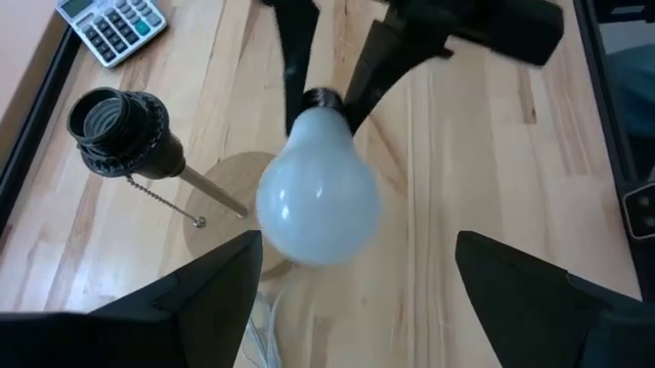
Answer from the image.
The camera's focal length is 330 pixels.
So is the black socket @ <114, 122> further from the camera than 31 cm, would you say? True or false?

False

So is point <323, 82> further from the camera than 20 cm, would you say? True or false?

True

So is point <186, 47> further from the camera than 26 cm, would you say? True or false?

True

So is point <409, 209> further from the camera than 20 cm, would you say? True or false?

True

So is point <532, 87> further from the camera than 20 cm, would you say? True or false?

True

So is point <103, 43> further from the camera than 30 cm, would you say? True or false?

True

